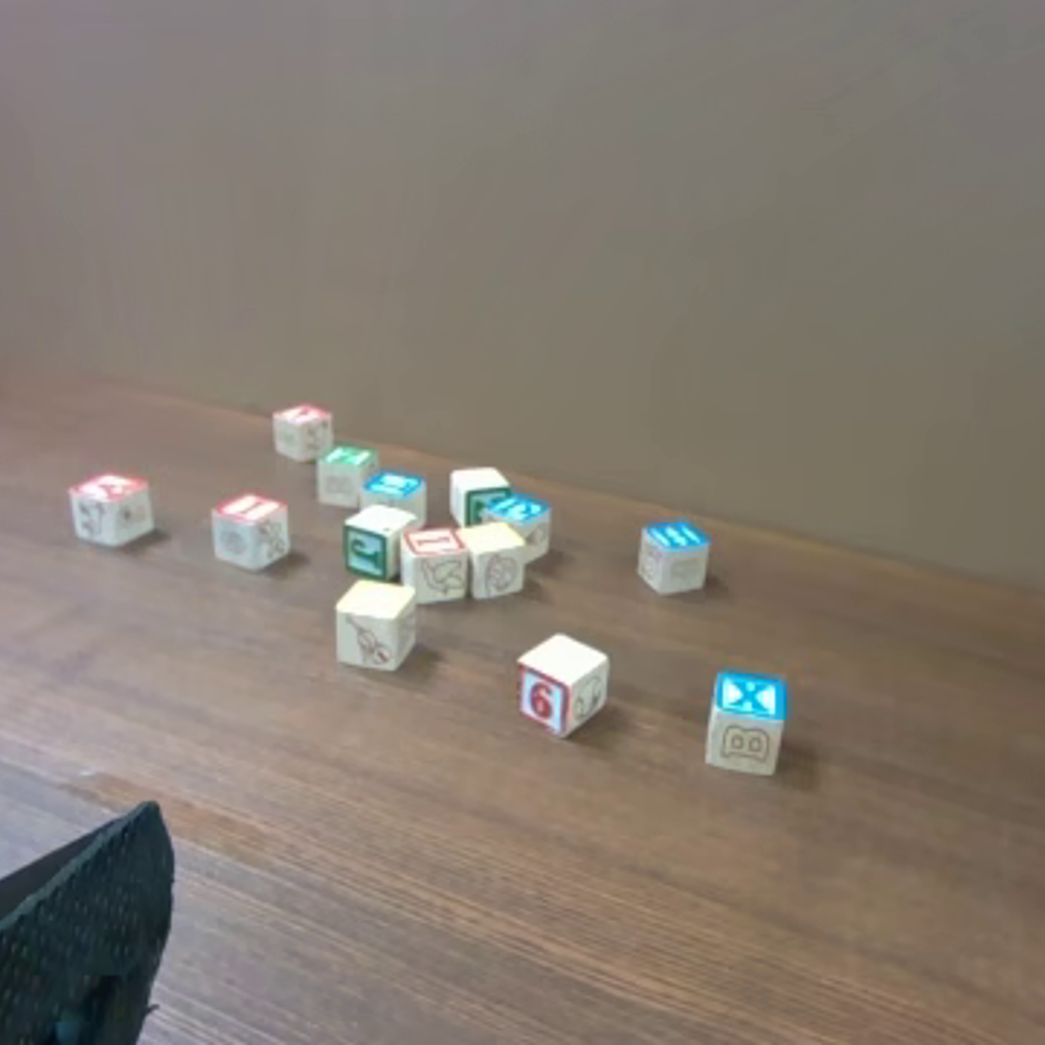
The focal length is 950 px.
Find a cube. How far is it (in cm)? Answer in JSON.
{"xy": [561, 666], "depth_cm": 41.4}
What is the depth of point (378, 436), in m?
0.724
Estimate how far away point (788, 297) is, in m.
0.586
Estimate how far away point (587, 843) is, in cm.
36.0
